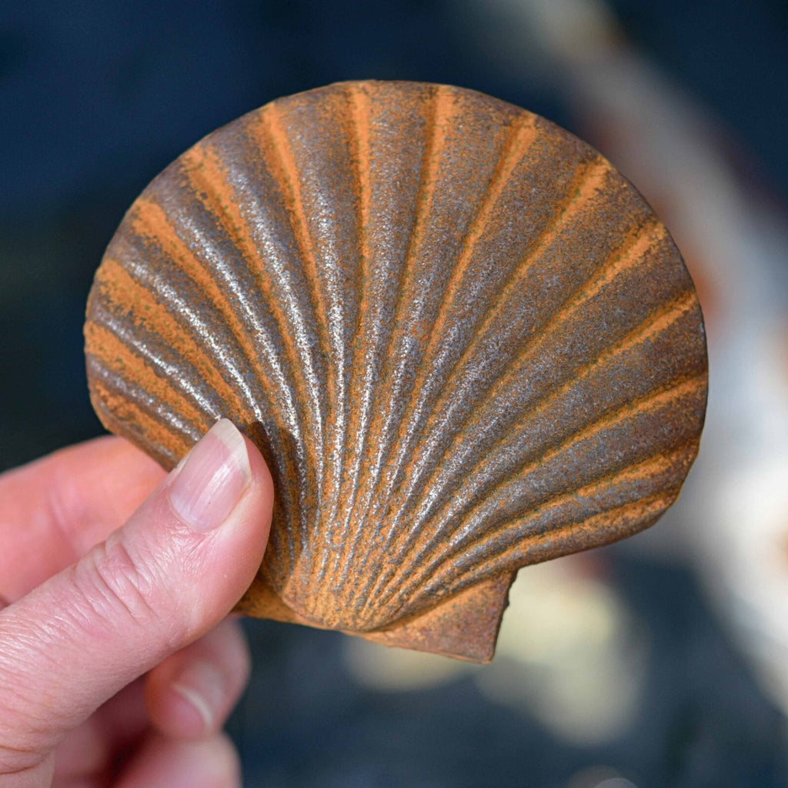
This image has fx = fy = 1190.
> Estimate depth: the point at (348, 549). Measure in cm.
About 17.3 cm.
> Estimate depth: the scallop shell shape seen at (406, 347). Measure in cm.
About 17.3 cm.
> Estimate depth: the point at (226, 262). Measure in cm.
About 18.0 cm.
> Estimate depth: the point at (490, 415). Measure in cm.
About 17.3 cm.
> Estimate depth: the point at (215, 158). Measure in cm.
About 18.6 cm.
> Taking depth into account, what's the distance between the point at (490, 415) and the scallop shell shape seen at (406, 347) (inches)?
About 0.6 in.
